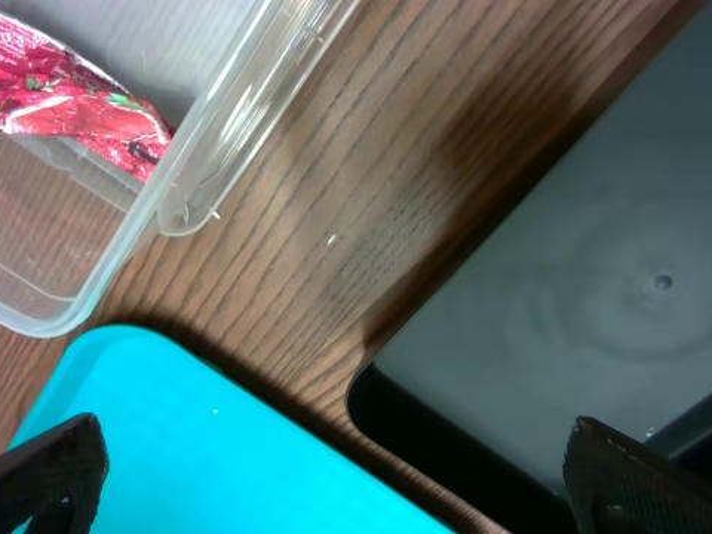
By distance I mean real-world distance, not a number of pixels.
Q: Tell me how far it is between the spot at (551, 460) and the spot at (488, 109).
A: 7.7 inches
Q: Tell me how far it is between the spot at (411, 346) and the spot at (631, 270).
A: 4.3 inches
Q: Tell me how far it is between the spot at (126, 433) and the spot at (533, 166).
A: 11.0 inches
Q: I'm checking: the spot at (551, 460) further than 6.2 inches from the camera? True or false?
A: True
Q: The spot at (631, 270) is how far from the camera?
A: 9.0 inches
